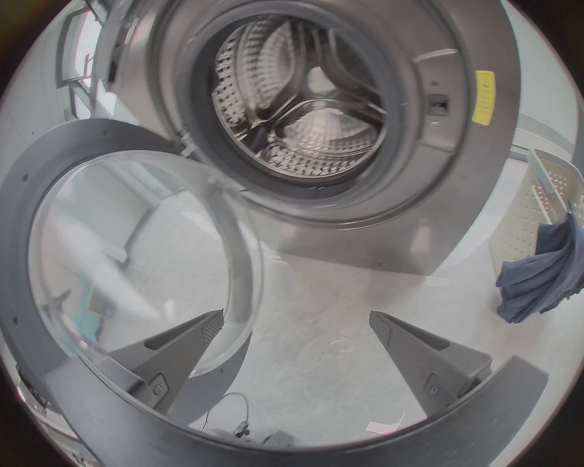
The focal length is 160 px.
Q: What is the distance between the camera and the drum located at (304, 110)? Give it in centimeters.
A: 38.8 cm
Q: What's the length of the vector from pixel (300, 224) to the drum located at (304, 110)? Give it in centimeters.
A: 33.7 cm
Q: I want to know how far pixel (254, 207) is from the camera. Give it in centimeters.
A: 38.7 cm
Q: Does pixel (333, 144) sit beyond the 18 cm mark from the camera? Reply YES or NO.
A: YES
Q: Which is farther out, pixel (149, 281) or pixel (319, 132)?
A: pixel (149, 281)
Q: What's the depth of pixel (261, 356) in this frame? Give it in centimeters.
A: 45.8 cm
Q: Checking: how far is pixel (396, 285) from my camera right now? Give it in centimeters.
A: 41.2 cm
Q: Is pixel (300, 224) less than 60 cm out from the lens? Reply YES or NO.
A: YES
